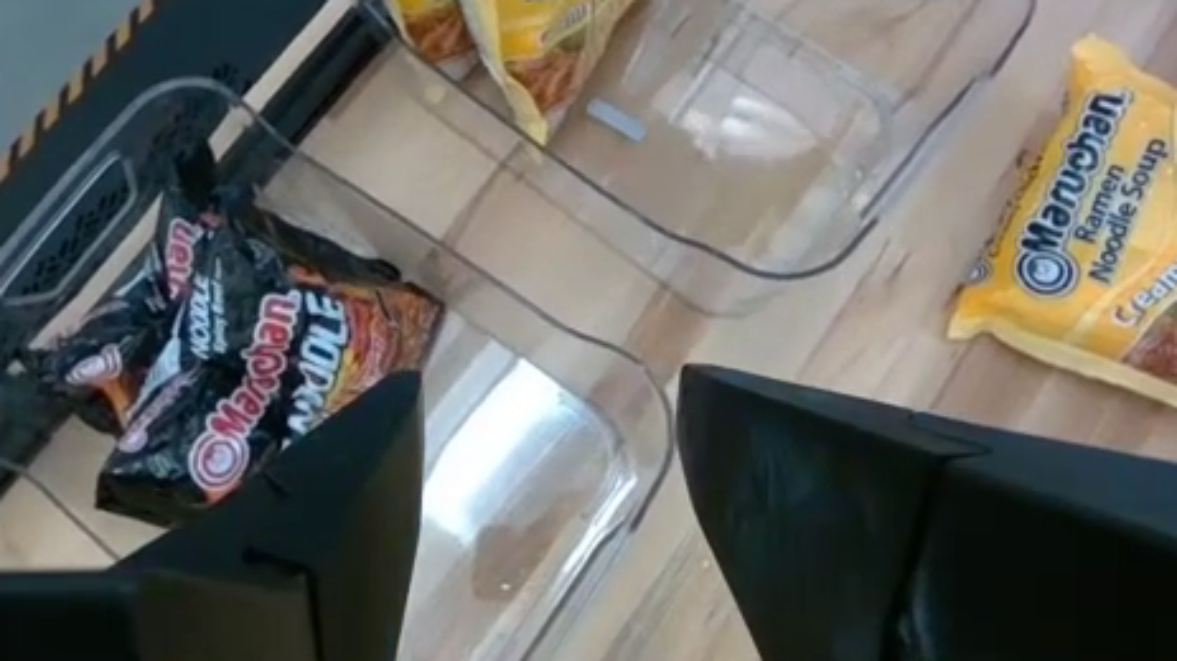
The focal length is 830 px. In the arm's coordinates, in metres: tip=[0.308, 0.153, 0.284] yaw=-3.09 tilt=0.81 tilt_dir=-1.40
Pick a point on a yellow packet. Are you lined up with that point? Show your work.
Yellow packet: pixel (1122, 280)
Going straight down, the gripper lands at: (577, 590)
Gap right in the picture ≈ 0.232 m
Gap up in the picture ≈ 0.112 m
Picture right, in the arm's axes = (cos(yaw), sin(yaw)) = (cos(-3.09), sin(-3.09)) = (-0.999, -0.052)
Picture up, in the arm's axes = (-sin(yaw), cos(yaw)) = (0.052, -0.999)
Move = gap right × picture right + gap up × picture up = 0.232 × (-0.999, -0.052) + 0.112 × (0.052, -0.999) = (-0.226, -0.124) m
Target = tip + move = (0.308, 0.153) + (-0.226, -0.124) = (0.082, 0.029) m
Length of the move = √((-0.226)² + (-0.124)²) = 0.258 m
Lined up (within 0.02 m)? 0.258 ≥ 0.02, so no
